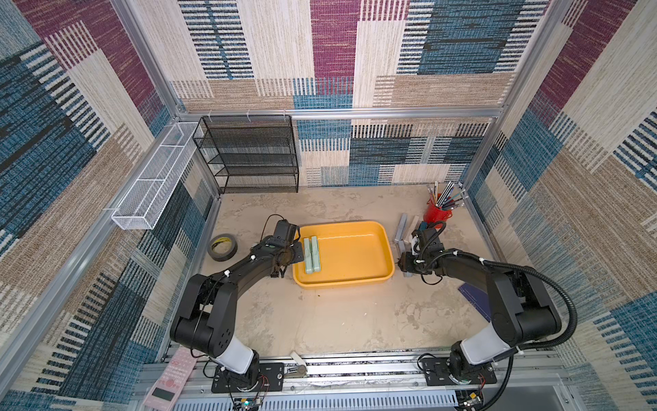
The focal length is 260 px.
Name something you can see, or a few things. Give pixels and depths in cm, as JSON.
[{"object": "black wire mesh shelf", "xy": [242, 153], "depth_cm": 111.0}, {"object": "pink calculator device", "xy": [169, 385], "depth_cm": 73.0}, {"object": "black yellow tape roll", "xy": [221, 248], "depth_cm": 103.1}, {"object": "white wire mesh basket", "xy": [143, 204], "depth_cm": 72.1}]
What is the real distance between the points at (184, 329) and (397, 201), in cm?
95.8
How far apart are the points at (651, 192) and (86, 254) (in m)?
1.210
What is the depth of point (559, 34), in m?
0.744
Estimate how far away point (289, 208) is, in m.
1.169
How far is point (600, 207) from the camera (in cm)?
63.5
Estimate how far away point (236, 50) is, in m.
0.799
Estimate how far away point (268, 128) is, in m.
1.022
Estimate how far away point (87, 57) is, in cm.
60.7
